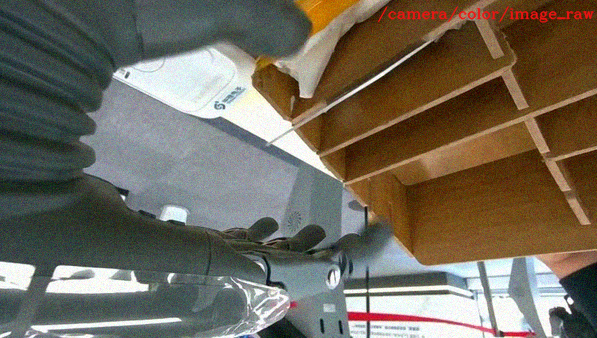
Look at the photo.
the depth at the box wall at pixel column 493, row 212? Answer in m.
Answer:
0.18m
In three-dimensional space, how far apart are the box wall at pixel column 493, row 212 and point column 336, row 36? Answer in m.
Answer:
0.14m
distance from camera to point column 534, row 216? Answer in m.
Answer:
0.16m
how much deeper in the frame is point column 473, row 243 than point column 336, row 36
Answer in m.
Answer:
0.03m
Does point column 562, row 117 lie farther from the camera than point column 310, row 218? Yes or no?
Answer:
no
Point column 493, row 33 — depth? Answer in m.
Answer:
0.10m
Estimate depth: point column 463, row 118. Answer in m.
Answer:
0.14m
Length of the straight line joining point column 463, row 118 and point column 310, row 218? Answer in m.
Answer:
1.04m
